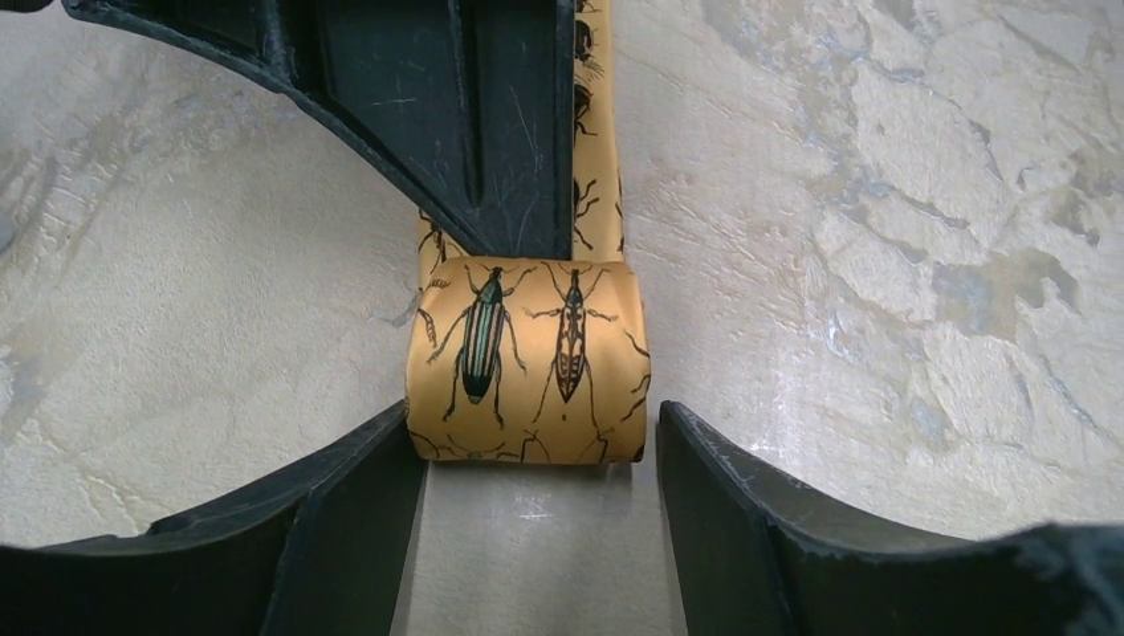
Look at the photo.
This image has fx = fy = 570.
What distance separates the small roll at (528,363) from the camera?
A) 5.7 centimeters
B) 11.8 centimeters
B
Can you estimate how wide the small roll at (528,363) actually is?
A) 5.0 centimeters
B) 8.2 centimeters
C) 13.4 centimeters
A
